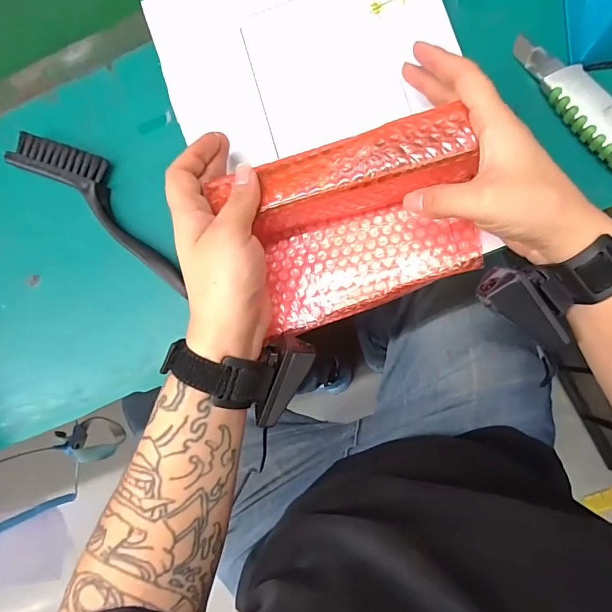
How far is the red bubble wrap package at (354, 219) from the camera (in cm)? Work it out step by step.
Edge pixels: (252, 232), (479, 155)
Physical size ≈ 18.0 cm
Size in the image = √((479 - 252)² + (232 - 155)²) = 240 px
Focal length ≈ 410 px
Distance from the camera = focal length × physical size / size in the image = 410 × 18.0 / 240 = 30.8 cm
